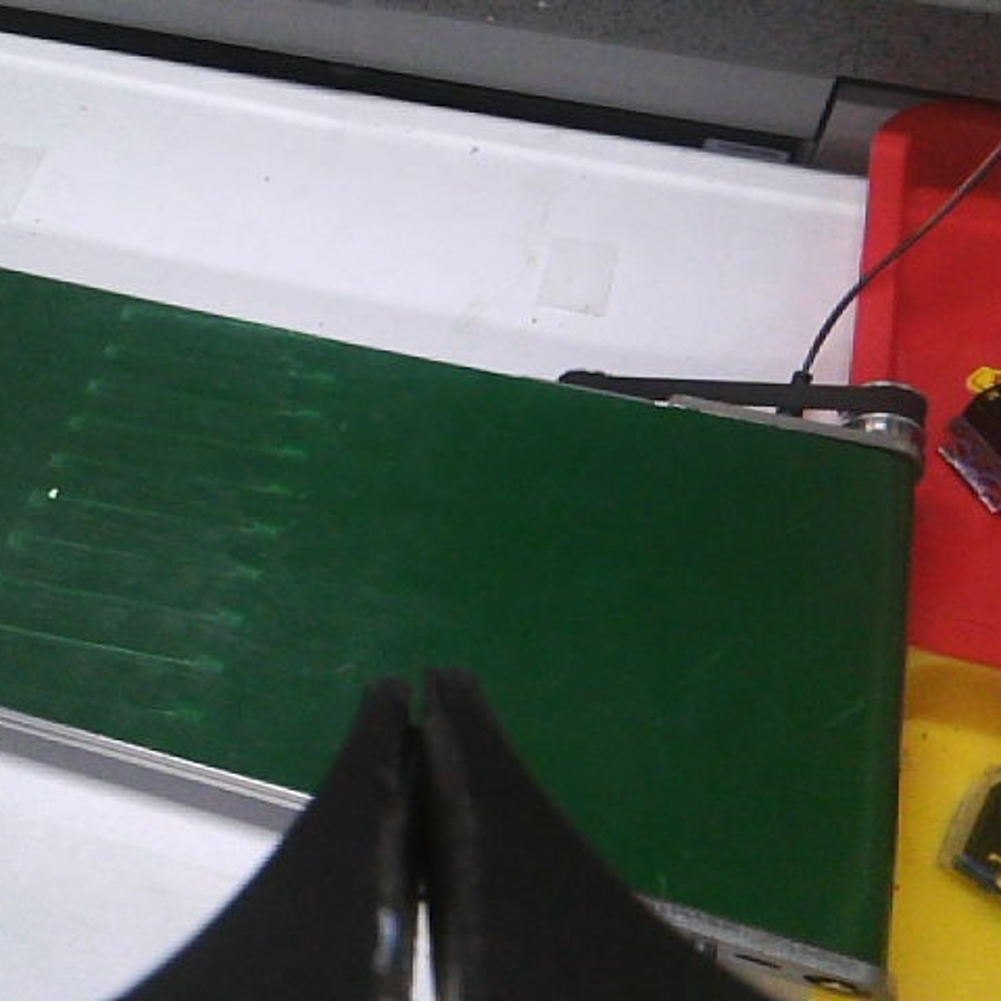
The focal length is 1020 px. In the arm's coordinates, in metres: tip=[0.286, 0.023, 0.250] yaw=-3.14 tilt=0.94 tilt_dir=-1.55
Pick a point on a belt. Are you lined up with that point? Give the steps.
Belt: pixel (380, 480)
Going straight down, the gripper lands at: (454, 970)
Error right in the image ≈ -0.019 m
Error up in the image ≈ 0.138 m
Image right, in the arm's axes = (cos(yaw), sin(yaw)) = (cos(-3.14), sin(-3.14)) = (-1.000, -0.002)
Image up, in the arm's axes = (-sin(yaw), cos(yaw)) = (0.002, -1.000)
Move = error right * image right + error up * image up = -0.019 * (-1.000, -0.002) + 0.138 * (0.002, -1.000) = (0.019, -0.138) m
Target = tip + move = (0.286, 0.023) + (0.019, -0.138) = (0.305, -0.115) m
Distance to move = sqrt(0.019^2 + (-0.138)^2) = 0.139 m
Lined up (within 0.02 m)? 0.139 >= 0.02, so no
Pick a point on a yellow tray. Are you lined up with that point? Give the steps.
Yellow tray: pixel (983, 720)
Going straight down, the gripper lands at: (454, 970)
Error right in the image ≈ 0.176 m
Error up in the image ≈ 0.082 m
Image right, in the arm's axes = (cos(yaw), sin(yaw)) = (cos(-3.14), sin(-3.14)) = (-1.000, -0.002)
Image up, in the arm's axes = (-sin(yaw), cos(yaw)) = (0.002, -1.000)
Move = error right * image right + error up * image up = 0.176 * (-1.000, -0.002) + 0.082 * (0.002, -1.000) = (-0.176, -0.082) m
Target = tip + move = (0.286, 0.023) + (-0.176, -0.082) = (0.110, -0.059) m
Distance to move = sqrt((-0.176)^2 + (-0.082)^2) = 0.194 m
Lined up (within 0.02 m)? 0.194 >= 0.02, so no
